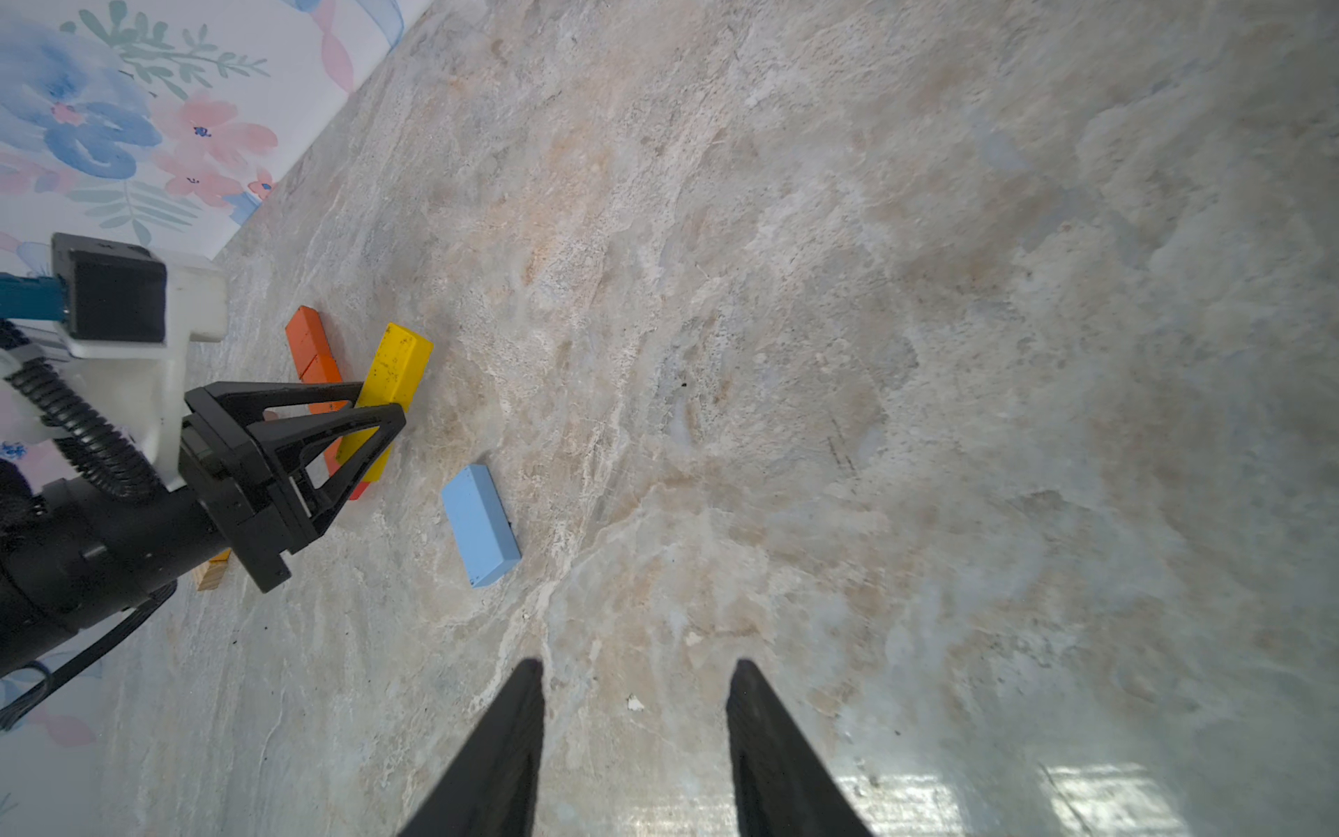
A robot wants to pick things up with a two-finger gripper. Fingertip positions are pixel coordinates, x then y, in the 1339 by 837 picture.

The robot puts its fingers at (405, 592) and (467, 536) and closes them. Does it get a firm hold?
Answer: No

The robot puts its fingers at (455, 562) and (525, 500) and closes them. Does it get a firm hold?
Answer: Yes

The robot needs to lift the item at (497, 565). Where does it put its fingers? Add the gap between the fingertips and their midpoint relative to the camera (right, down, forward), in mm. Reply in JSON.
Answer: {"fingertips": [[477, 453], [497, 601]], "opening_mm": 83, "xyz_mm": [-92, 59, 281]}

